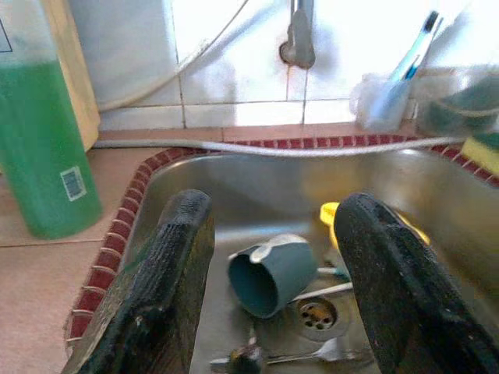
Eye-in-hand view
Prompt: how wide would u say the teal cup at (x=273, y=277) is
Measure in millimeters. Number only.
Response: 75

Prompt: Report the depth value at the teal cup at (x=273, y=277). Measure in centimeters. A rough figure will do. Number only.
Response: 34

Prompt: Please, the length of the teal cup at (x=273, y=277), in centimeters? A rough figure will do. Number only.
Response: 11

